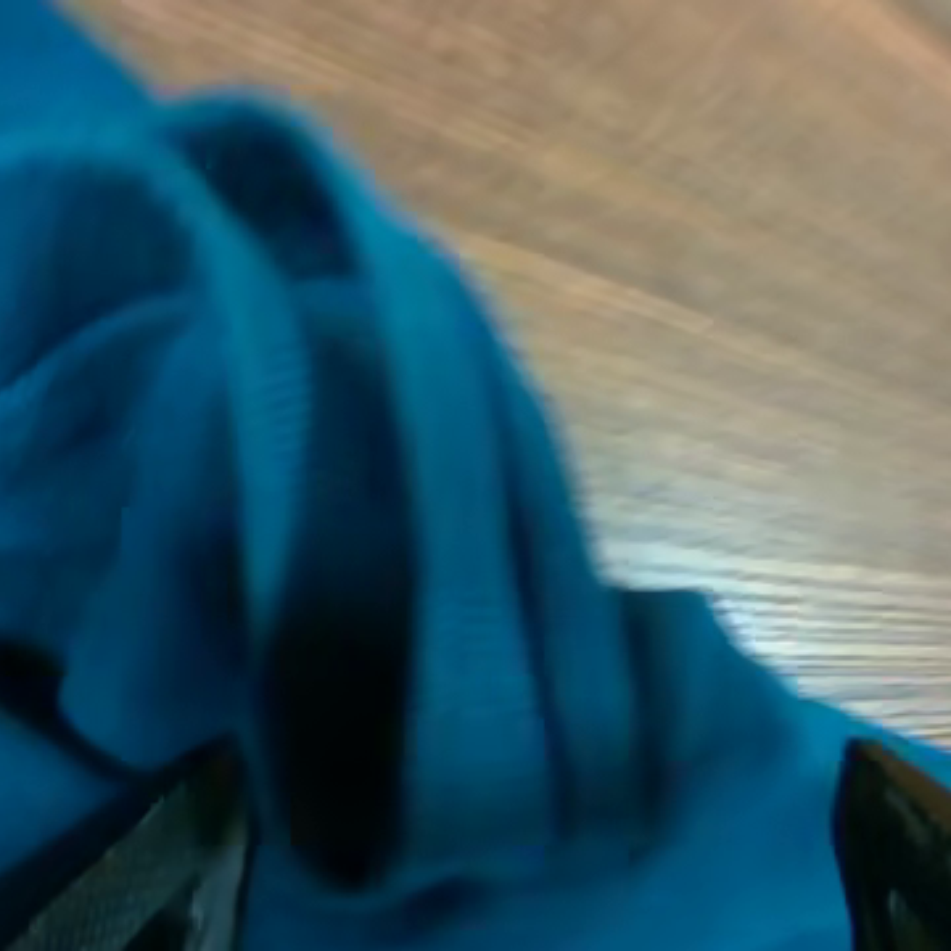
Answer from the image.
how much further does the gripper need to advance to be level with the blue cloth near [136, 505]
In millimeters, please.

6 mm

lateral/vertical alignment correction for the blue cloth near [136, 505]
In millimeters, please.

Left: 41 mm; up: 32 mm

